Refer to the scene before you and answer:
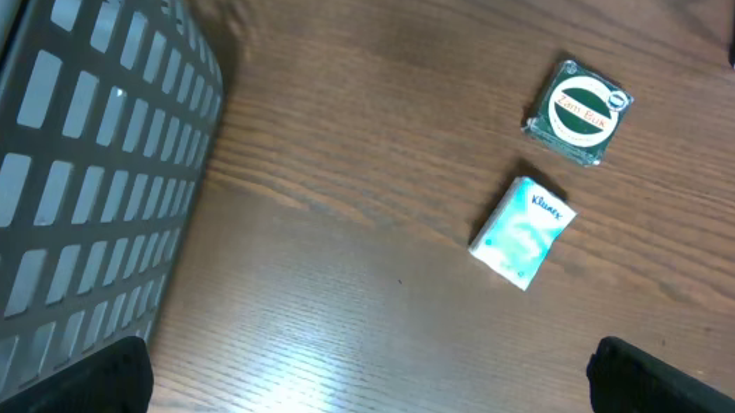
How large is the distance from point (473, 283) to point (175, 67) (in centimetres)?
27.3

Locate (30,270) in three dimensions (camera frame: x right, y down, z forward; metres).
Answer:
(-0.134, 0.026, 0.179)

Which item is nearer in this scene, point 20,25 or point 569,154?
point 20,25

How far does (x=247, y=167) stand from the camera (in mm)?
385

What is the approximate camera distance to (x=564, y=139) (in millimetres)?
359

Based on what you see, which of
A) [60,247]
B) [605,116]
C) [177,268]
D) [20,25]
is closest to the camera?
[20,25]

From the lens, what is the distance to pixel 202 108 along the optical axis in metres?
0.33

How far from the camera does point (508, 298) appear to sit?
0.38 metres

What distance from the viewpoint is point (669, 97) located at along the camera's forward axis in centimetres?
38.1

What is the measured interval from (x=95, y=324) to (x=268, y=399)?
0.17m

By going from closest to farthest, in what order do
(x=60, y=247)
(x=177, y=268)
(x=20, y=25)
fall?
1. (x=20, y=25)
2. (x=60, y=247)
3. (x=177, y=268)

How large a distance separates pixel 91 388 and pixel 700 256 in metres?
0.44

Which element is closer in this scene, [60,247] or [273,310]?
[60,247]

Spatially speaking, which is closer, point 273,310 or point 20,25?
point 20,25

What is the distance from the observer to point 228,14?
15.35 inches

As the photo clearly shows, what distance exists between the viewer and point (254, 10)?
39.0 centimetres

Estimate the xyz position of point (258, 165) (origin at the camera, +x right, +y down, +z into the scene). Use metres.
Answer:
(-0.093, -0.034, 0.385)

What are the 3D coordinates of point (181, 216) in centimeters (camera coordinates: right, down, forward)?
(-14.4, 0.8, 34.9)

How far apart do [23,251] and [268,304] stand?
226 mm

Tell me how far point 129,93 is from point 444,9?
27.3 centimetres

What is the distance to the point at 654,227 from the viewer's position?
37.8 centimetres

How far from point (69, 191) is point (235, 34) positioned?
244mm

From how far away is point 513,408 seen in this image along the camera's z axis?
1.230 ft
